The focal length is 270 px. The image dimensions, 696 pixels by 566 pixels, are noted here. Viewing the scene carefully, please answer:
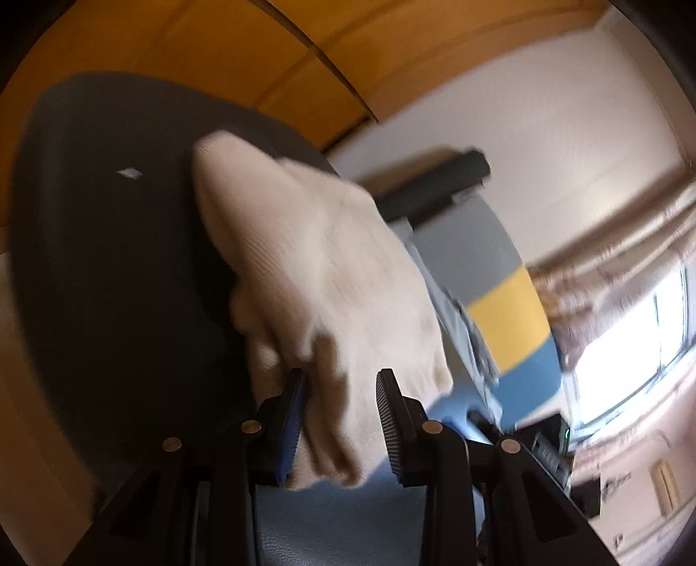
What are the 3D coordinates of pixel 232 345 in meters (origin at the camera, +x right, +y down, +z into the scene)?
(-0.058, 0.022, 0.133)

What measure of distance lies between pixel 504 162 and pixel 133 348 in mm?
1434

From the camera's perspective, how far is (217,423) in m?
0.10

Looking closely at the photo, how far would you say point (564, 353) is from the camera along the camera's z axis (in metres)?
0.98

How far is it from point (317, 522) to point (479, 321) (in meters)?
1.06

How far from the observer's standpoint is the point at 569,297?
3.117 ft

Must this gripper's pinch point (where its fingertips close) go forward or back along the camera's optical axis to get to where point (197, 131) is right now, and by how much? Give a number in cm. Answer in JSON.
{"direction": "forward", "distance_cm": 6.0}

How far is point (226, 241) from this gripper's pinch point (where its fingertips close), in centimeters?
9.2

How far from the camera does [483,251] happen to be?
960 millimetres

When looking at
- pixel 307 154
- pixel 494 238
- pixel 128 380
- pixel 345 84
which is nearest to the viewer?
pixel 128 380

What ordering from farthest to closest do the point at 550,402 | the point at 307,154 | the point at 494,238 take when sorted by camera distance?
1. the point at 550,402
2. the point at 494,238
3. the point at 307,154

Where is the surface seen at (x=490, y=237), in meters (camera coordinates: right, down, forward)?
(0.606, -0.270, 0.951)

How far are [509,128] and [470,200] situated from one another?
52.8 centimetres

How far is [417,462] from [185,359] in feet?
0.34

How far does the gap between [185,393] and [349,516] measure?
12.0 cm

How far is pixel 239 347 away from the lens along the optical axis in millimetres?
137

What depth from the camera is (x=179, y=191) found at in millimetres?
147

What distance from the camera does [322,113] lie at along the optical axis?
723mm

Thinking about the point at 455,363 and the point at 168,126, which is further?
the point at 455,363

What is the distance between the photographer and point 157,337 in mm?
100

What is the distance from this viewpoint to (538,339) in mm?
986

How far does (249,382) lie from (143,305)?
0.220 feet

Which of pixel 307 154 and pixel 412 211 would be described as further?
pixel 412 211

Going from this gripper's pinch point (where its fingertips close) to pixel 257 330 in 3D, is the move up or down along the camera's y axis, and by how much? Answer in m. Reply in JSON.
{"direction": "up", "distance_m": 0.022}

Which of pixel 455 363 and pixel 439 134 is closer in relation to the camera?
pixel 455 363

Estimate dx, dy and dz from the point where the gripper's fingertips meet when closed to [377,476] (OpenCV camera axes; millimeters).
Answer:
(26, 88, 33)

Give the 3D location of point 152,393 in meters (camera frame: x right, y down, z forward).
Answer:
(-0.079, 0.037, 0.087)
